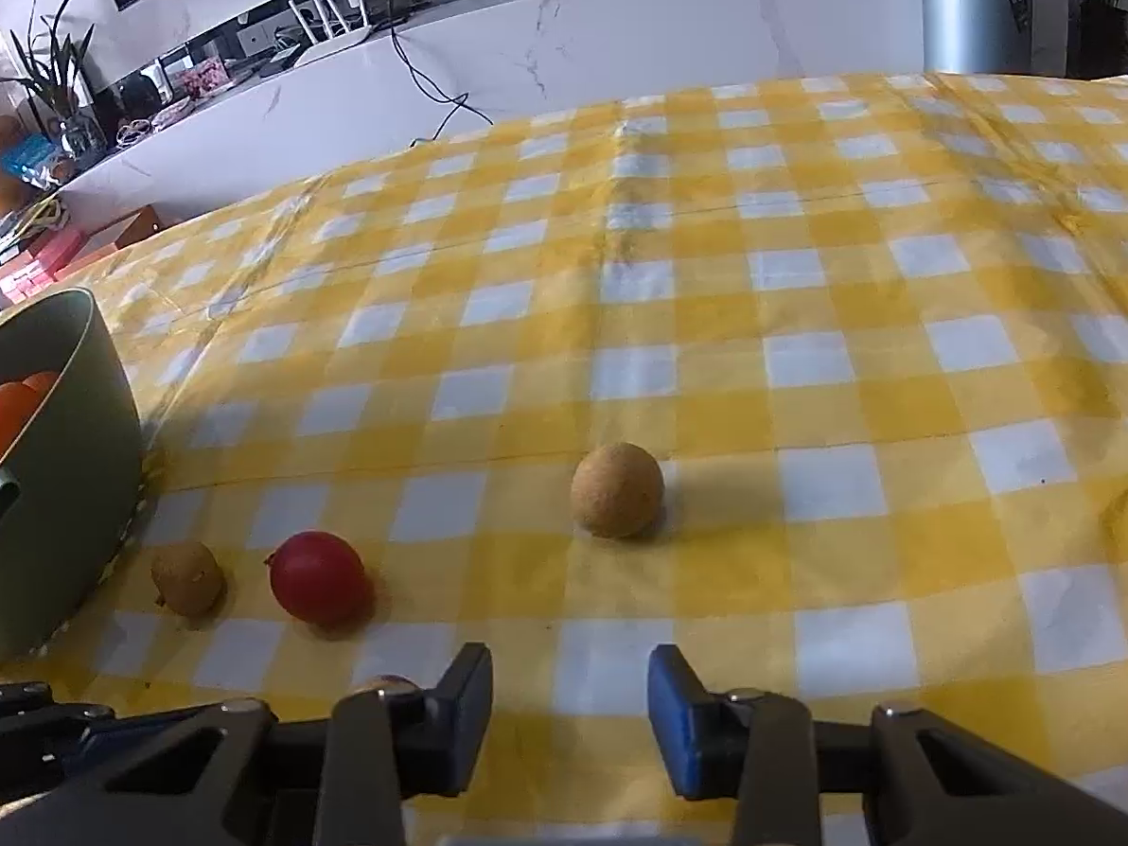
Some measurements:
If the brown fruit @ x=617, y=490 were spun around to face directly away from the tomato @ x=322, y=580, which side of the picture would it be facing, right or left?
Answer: right
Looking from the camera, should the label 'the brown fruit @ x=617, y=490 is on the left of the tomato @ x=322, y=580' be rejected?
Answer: yes
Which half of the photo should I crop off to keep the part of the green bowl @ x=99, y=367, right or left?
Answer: right
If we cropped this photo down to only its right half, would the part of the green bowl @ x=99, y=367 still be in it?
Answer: no
